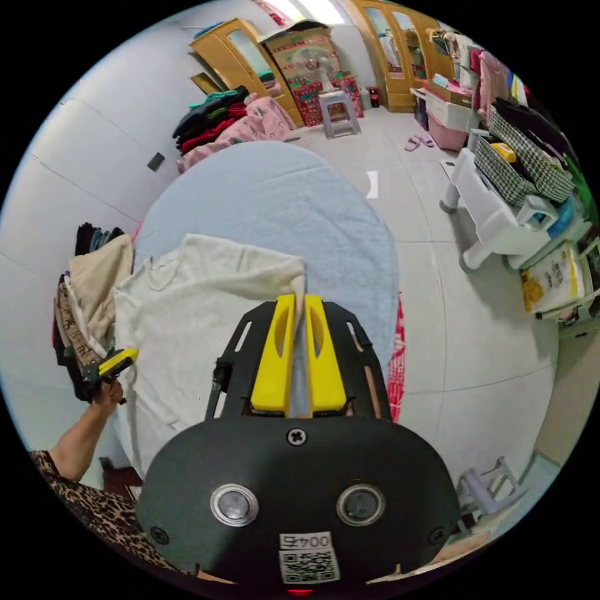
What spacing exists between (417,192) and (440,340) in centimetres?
115.8

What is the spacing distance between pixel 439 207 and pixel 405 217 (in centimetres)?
32.7

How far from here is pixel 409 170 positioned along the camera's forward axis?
3.595ft

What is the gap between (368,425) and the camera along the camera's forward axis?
0.046 m

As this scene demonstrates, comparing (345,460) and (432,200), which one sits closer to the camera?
(345,460)

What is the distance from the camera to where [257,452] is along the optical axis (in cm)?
4.0

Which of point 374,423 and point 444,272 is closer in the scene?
point 374,423

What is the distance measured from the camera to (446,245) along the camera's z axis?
3.012 ft

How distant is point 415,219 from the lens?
1.033m

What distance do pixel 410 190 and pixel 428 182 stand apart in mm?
226

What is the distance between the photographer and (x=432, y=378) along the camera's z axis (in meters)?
0.840

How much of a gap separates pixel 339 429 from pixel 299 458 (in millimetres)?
15

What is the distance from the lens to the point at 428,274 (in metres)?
0.954

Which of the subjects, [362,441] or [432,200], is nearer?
[362,441]

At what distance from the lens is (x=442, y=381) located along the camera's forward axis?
807 millimetres

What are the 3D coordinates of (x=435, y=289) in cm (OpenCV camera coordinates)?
(87.9, -10.7, 92.2)

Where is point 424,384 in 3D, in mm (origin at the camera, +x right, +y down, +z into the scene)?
(779, 487, 851)

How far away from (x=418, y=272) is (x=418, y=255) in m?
0.125

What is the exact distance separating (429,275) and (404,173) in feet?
3.291

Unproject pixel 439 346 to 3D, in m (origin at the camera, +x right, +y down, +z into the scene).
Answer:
(0.869, 0.251, 0.860)

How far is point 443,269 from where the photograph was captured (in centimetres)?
91.3
